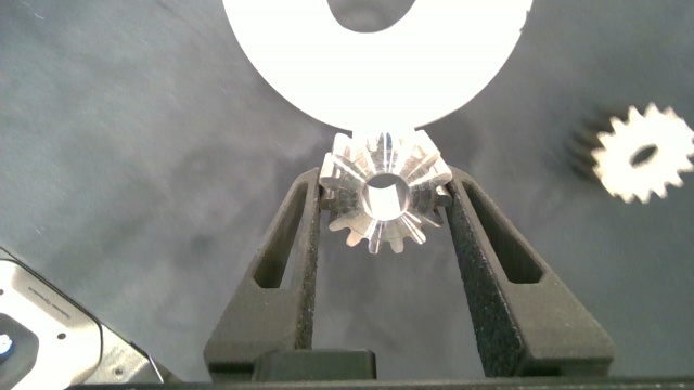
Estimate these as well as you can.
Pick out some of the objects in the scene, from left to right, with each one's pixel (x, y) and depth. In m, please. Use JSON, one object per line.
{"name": "white spur gear", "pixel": [386, 167], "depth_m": 0.104}
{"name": "white round disc", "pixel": [411, 74], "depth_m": 0.169}
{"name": "white spur gear", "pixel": [646, 153], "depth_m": 0.171}

